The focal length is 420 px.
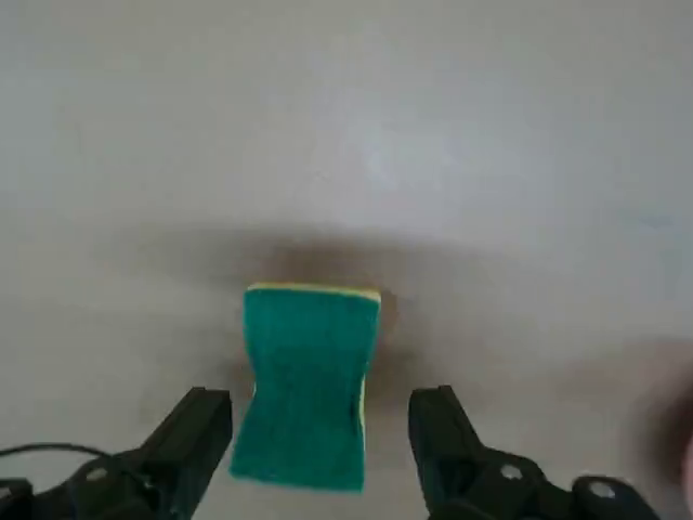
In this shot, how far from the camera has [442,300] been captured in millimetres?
235

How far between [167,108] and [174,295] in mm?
103

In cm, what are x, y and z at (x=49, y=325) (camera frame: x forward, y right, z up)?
(24.4, -17.7, -3.6)

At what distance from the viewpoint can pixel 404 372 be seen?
24.0 centimetres

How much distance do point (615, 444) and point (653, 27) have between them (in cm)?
22.9

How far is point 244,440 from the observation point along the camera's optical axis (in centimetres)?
21.6

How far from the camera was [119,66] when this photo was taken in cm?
22.5

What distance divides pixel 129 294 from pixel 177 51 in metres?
0.137

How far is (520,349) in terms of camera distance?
0.237m

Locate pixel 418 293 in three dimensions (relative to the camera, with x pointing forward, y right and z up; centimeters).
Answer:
(23.5, 3.8, -1.6)

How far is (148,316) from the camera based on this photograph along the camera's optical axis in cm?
24.1

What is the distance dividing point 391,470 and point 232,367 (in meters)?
0.112

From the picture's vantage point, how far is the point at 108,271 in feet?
0.784

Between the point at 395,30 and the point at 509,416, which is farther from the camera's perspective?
the point at 509,416

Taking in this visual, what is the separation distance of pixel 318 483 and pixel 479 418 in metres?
0.098

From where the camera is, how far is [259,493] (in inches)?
9.93

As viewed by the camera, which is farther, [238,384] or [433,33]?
[238,384]

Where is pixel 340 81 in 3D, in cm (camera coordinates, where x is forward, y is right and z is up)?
(22.2, -0.5, 9.7)

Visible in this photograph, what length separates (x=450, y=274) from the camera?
0.233 metres

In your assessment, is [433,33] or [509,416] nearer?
[433,33]

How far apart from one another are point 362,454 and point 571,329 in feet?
0.441
